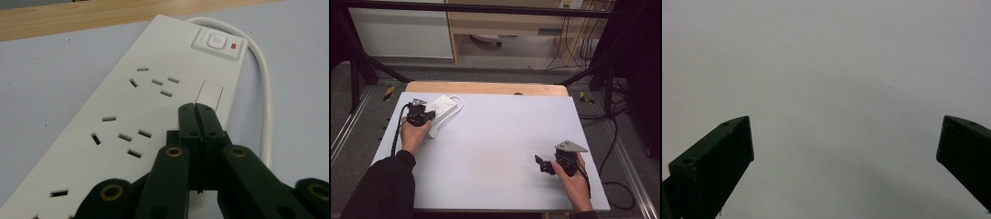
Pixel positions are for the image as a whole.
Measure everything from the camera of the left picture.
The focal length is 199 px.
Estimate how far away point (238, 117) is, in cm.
15.3
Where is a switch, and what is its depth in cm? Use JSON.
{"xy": [218, 43], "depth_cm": 15.7}
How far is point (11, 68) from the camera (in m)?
0.165
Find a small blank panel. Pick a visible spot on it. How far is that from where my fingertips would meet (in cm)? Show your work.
Where the fingertips would meet: at (190, 122), depth ≈ 11.4 cm
Small blank panel: at (208, 96), depth ≈ 12.9 cm
Ahead = object depth - fingertip depth = 12.9 - 11.4 = 1.5 cm
Right of the fingertips ≈ 1.3 cm
Down from the fingertips ≈ -1.6 cm
Distance = √(ahead² + right² + down²) = √(1.5² + 1.3² + (-1.6)²) = 2.5 cm
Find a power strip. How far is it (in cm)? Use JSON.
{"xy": [118, 119], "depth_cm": 11.7}
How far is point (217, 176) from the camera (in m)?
0.077
